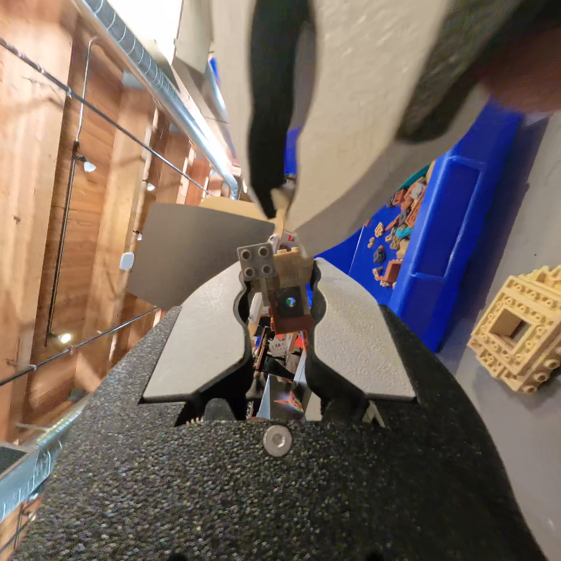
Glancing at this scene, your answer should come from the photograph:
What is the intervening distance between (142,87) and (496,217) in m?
4.190

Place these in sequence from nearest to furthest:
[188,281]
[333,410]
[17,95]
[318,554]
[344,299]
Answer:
[318,554] → [333,410] → [344,299] → [188,281] → [17,95]

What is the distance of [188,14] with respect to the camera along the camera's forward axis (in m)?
0.558

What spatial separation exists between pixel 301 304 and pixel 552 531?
0.138 metres

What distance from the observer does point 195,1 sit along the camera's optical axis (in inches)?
21.84

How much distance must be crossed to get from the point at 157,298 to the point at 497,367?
695mm

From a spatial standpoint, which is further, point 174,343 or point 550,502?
point 550,502

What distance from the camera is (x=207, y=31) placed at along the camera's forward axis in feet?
1.866

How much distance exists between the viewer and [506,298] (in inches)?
5.02

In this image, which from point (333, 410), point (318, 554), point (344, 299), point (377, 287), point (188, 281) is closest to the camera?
point (318, 554)

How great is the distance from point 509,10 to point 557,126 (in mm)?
185

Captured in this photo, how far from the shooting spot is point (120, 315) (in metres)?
4.245

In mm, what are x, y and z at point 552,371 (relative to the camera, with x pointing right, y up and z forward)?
(127, -43, 110)

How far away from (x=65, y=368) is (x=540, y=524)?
460.6cm

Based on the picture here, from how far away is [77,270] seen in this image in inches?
121.69

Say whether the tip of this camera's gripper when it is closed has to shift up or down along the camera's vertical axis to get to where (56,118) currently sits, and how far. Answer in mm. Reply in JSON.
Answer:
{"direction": "up", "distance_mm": 1362}

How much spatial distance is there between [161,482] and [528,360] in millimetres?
151

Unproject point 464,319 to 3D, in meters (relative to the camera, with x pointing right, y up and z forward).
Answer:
(0.129, -0.028, 0.166)

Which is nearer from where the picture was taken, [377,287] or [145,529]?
[145,529]

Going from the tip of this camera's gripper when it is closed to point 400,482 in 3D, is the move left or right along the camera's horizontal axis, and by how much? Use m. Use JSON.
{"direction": "right", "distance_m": 0.023}

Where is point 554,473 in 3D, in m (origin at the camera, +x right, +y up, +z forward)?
(0.117, -0.082, 0.101)

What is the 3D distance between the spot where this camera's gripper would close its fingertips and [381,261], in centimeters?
21.2

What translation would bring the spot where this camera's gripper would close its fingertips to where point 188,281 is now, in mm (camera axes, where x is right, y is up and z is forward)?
(-241, -12, 472)

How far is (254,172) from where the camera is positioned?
85 mm

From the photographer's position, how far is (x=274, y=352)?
14.327 feet

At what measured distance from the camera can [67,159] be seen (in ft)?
8.414
